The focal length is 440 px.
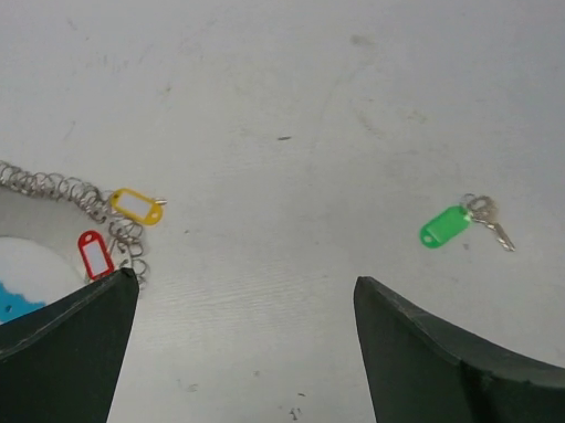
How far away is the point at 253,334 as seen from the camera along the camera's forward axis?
352 millimetres

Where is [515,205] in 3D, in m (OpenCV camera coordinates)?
(0.203, -0.004, 0.389)

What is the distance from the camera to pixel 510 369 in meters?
0.074

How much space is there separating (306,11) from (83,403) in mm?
434

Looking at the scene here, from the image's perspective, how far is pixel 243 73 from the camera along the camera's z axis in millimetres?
427

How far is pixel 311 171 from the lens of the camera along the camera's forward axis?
39.7cm

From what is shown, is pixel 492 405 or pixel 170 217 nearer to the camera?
pixel 492 405

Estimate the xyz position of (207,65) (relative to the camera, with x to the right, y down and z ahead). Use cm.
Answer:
(-7.4, -14.3, 43.0)

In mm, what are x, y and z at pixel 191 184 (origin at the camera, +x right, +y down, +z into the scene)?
(-82, -24, 391)

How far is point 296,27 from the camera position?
0.445m

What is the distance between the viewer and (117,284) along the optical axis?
12.9cm

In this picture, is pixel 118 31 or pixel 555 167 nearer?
pixel 555 167

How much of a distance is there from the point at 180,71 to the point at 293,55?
0.111m

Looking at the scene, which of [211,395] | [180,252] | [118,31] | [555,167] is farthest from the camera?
[118,31]

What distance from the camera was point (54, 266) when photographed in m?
0.365

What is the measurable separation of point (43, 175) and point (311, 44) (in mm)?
285

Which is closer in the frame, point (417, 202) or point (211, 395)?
point (211, 395)

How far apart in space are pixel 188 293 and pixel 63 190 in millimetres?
152

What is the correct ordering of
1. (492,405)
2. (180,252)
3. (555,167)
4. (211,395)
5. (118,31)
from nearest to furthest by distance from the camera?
(492,405)
(211,395)
(180,252)
(555,167)
(118,31)

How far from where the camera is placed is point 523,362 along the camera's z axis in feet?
0.266

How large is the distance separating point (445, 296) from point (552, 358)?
9.4 cm

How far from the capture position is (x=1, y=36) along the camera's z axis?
1.438ft

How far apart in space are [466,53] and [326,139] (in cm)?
16.5
